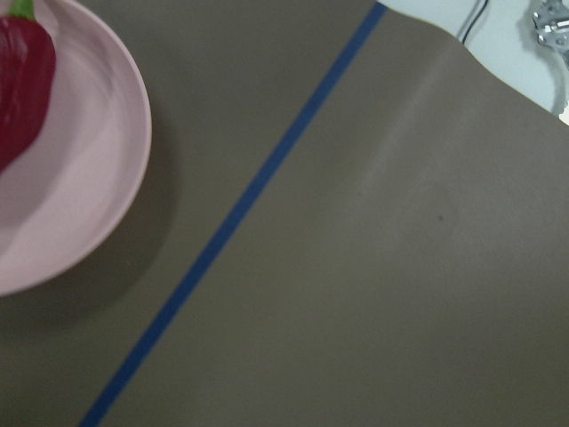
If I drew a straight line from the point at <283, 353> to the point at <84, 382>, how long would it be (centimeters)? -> Looks like 12.5 cm.
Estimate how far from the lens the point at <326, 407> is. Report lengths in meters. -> Its depth is about 0.264 m.
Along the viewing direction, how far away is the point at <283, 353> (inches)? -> The depth is 10.5 in.
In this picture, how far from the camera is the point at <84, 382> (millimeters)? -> Depth: 256 mm.
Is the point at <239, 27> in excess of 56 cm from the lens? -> no
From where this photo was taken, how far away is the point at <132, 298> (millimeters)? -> The point at <132, 298> sits about 264 mm away.
